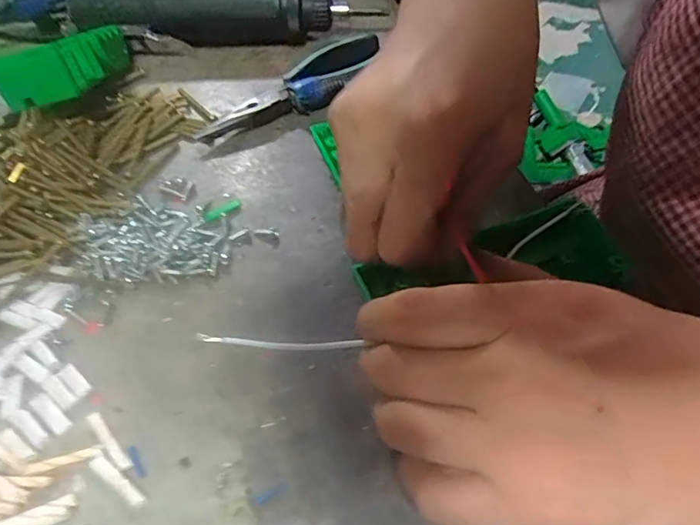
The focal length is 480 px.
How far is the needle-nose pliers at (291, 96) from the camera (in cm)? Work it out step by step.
Edge pixels: (209, 144), (370, 34)
Physical size across the line of sight ≈ 13.6 cm
Apparent size = sqrt((370 - 209)^2 + (144 - 34)^2) = 195 px
Distance from the camera = focal length * physical size / apparent size = 480 * 13.6 / 195 = 33.5 cm
